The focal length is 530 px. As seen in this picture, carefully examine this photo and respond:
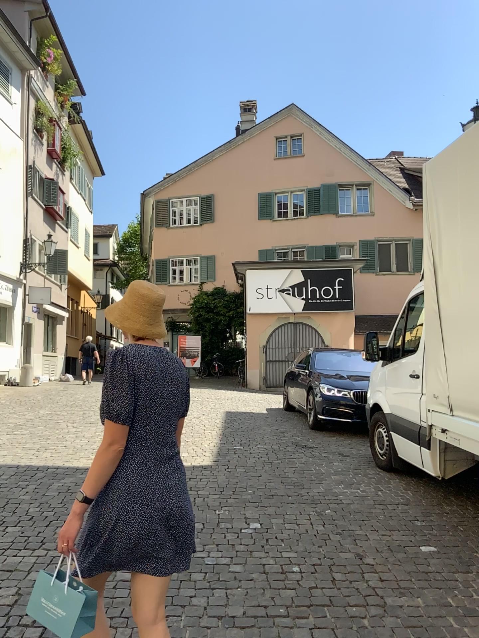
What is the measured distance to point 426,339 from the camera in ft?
15.2

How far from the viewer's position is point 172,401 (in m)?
2.04

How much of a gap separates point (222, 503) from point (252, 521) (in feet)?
1.51

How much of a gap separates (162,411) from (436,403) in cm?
321

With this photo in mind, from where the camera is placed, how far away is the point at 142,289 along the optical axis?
2037 millimetres

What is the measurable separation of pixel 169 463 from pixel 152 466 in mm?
107

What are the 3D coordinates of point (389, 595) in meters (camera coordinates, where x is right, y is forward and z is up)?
(0.90, 3.22, -1.69)

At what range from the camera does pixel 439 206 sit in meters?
4.43

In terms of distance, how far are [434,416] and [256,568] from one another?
201cm

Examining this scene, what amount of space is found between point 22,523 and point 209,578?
1545 mm

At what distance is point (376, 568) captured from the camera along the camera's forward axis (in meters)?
3.58

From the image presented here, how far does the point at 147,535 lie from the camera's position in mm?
1886

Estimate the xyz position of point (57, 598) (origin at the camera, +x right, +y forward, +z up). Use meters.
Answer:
(-0.62, 1.80, -0.95)

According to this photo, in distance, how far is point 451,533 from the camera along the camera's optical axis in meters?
4.21

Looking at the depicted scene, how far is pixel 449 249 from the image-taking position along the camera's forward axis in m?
4.39

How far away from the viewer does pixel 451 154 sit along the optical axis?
4.35 m

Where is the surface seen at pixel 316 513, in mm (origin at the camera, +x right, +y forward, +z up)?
(653, 4555, -1679)
